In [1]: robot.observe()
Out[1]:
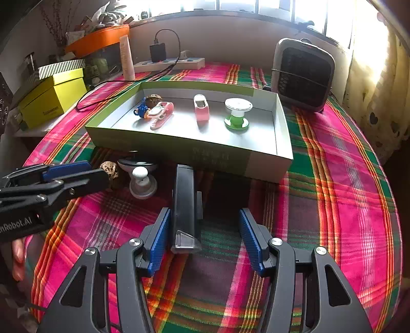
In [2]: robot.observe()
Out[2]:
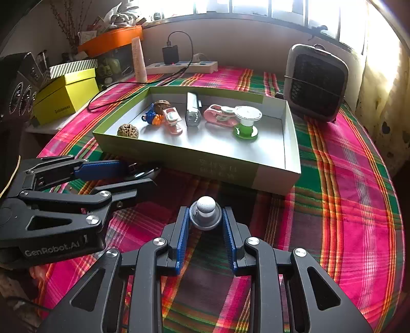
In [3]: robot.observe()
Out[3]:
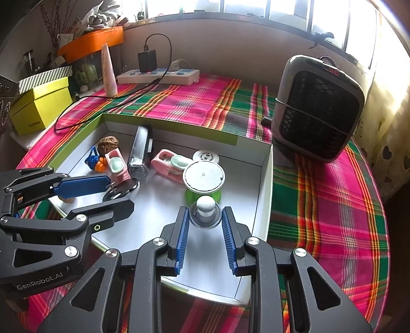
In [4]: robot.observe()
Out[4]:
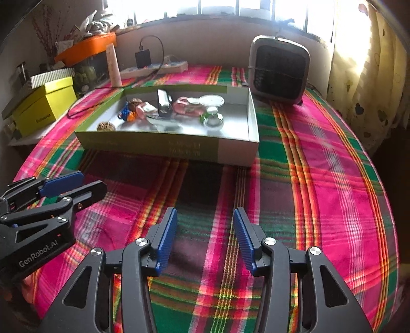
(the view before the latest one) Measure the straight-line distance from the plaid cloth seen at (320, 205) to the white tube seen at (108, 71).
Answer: 0.473 metres
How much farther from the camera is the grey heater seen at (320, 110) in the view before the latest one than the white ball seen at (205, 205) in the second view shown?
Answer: 0.035 metres
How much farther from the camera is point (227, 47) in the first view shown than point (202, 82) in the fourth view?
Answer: 0.103 metres
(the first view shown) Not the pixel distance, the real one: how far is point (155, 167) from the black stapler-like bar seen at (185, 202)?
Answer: 0.049 metres
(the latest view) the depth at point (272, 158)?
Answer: 0.172 metres
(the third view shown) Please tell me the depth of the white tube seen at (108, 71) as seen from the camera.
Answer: 0.270 metres
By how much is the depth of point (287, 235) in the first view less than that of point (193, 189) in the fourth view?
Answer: 0.036 metres
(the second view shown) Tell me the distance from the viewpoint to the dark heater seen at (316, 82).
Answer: 0.181 metres
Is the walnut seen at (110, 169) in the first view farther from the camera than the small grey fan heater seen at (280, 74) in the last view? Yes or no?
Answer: no
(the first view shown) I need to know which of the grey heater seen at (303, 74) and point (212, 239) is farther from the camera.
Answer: the grey heater seen at (303, 74)
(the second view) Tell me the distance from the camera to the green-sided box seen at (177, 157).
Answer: 0.147 metres
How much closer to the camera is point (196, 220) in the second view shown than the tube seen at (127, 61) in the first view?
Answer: 0.207 metres
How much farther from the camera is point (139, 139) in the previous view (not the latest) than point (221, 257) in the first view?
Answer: 0.057 metres
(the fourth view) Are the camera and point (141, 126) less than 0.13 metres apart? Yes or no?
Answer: no
